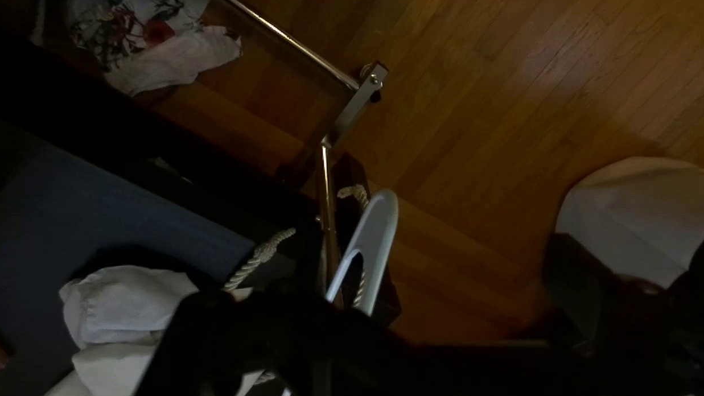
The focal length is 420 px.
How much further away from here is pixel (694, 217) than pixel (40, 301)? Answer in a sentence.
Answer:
I'd say 261 millimeters.
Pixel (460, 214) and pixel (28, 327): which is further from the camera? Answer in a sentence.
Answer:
Pixel (460, 214) lies farther out.
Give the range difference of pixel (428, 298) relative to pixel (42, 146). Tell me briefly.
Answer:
Roughly 755 millimeters farther from the camera.
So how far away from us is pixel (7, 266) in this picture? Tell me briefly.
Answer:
439 millimeters.
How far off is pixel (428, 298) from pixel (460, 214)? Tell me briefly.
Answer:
Around 275 millimeters, point to point.
